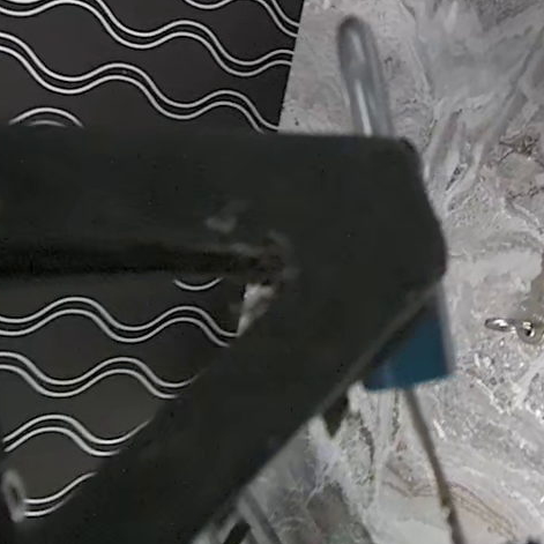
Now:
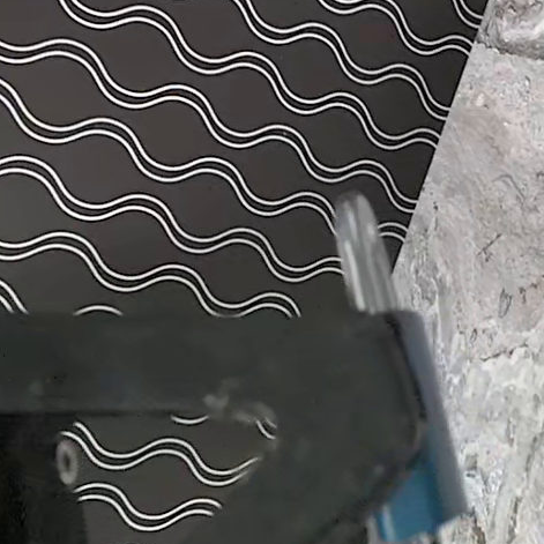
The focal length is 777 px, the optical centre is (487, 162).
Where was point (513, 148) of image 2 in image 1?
[362, 41]
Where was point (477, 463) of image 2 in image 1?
hidden
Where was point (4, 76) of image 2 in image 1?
out of view
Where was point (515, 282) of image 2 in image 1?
hidden
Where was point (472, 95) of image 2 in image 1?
out of view
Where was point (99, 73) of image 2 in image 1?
out of view
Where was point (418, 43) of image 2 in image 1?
out of view
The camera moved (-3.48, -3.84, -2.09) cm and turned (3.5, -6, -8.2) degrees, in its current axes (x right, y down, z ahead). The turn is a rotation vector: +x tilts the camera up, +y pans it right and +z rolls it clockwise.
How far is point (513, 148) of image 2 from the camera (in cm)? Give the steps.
In image 1: (362, 41)
Lens distortion: small, but non-square pixels can throw off triangulation
Depth by eye ≈ 50.6 cm
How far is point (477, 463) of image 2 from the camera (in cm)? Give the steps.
In image 1: hidden, so can't triangulate
Depth by eye ≈ 42.8 cm
